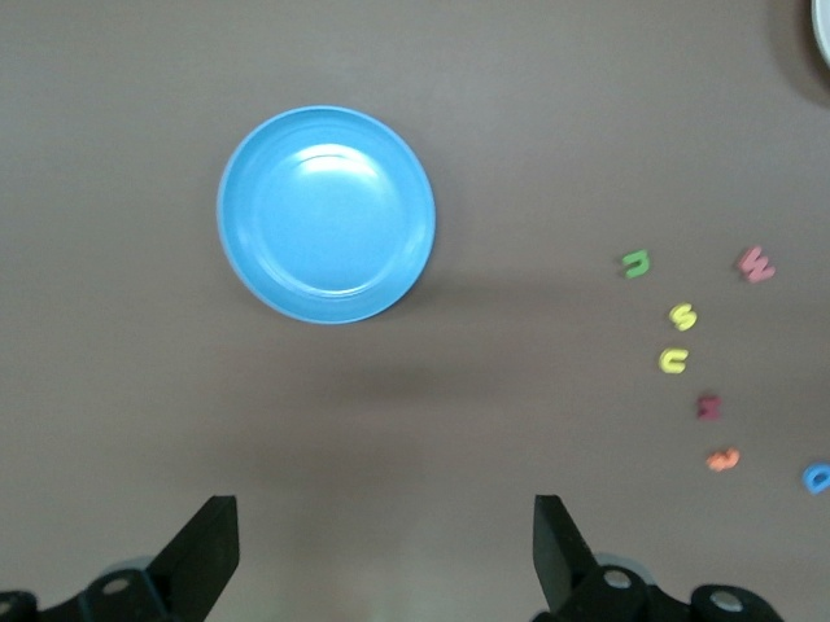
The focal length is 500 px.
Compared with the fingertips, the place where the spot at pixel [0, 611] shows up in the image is lower.
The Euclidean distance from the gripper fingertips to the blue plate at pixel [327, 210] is 14.1 inches.
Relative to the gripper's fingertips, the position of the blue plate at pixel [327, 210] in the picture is higher.
